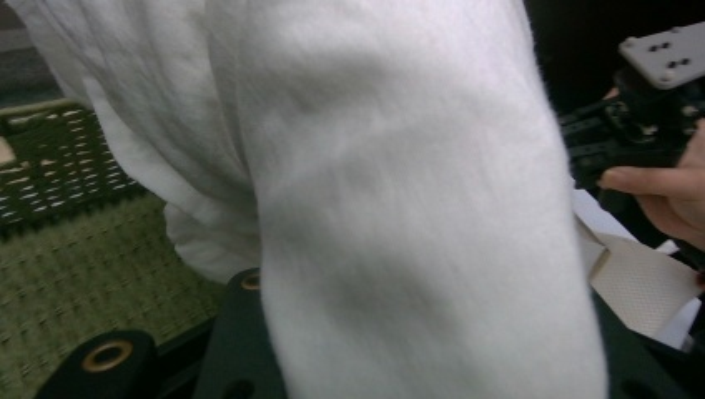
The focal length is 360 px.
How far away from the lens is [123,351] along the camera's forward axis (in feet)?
0.22

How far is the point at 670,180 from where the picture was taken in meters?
0.26

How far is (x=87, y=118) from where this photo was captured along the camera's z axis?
25.3 centimetres

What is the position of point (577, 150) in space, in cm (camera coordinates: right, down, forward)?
(17.6, -3.9, 28.0)

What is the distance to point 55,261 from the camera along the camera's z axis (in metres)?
0.27

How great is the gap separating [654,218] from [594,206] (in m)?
0.26

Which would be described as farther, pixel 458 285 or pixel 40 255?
pixel 40 255

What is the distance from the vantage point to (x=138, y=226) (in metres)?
0.30

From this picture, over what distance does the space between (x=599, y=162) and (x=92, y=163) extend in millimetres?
391

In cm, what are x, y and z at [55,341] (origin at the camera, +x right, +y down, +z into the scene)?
(-19.9, 9.5, 24.0)

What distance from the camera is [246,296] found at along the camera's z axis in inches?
3.04

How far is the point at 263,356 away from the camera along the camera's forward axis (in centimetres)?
6.3

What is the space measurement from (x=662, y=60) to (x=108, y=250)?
0.42m

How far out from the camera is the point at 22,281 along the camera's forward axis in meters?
0.25

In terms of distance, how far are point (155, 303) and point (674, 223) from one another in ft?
1.38

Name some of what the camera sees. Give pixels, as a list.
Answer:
- towel (399, 218)

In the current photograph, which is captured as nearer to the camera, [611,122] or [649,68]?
[649,68]

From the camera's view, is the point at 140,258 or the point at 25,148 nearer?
the point at 25,148
